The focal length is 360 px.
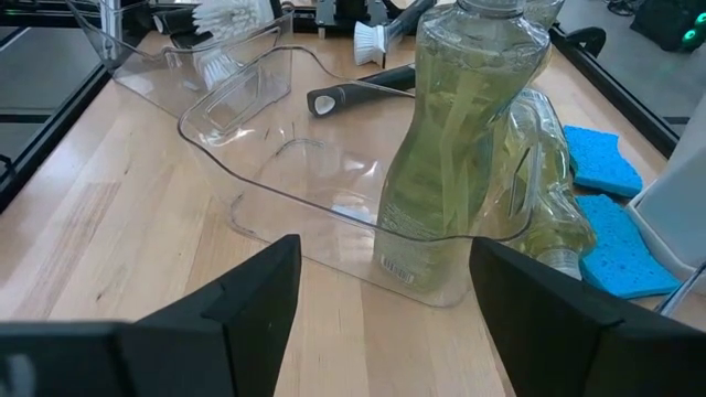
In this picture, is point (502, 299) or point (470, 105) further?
point (470, 105)

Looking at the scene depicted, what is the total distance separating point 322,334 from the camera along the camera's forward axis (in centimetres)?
26.9

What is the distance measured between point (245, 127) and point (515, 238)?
34.0 cm

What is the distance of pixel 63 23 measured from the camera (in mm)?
612

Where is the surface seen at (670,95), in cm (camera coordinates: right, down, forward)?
(191.5, -62.6, 214.6)

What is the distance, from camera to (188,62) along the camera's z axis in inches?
15.32

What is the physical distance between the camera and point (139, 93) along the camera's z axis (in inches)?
18.79

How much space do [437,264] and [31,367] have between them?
22.7 centimetres

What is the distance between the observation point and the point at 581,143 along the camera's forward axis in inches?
16.33

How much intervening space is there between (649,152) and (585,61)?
0.703ft

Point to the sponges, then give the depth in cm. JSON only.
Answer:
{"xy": [601, 160], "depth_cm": 39.3}

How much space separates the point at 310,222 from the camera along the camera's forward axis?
27.4cm

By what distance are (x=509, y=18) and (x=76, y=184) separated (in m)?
0.410

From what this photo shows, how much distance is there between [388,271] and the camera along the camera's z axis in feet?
0.966

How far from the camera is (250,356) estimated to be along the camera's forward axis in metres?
0.069

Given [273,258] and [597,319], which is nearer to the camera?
[597,319]

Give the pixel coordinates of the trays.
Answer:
[276,188]

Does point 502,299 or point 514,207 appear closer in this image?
point 502,299

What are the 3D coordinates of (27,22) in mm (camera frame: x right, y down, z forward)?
(-555, -302, 610)
